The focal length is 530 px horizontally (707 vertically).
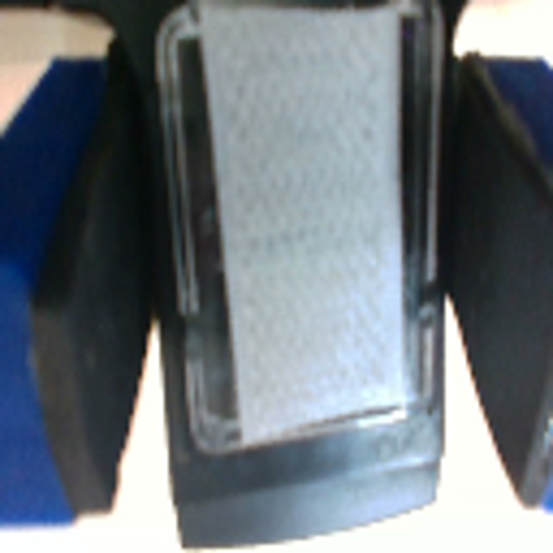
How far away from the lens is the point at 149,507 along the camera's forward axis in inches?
9.87

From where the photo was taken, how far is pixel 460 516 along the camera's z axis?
0.272m

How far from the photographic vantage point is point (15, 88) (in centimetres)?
19.9

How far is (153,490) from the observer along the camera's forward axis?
24.9 centimetres

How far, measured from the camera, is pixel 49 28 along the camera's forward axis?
19.9cm

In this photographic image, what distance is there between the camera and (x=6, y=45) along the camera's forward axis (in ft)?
0.643

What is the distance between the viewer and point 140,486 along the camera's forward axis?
0.795 feet

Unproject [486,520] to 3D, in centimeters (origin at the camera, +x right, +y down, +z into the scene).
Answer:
(10.6, 9.3, 27.3)

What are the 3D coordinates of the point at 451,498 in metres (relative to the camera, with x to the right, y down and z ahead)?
(0.087, 0.084, 0.268)

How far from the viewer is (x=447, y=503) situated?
270mm

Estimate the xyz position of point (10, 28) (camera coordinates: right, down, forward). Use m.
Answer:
(-0.097, -0.067, 0.195)

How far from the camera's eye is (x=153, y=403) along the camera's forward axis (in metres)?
0.236
